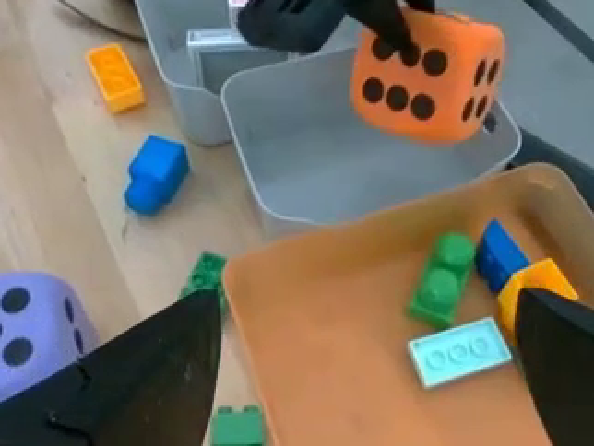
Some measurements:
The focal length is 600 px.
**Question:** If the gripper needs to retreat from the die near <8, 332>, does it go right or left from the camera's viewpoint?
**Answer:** right

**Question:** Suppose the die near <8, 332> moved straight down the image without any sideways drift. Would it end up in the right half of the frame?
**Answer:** no

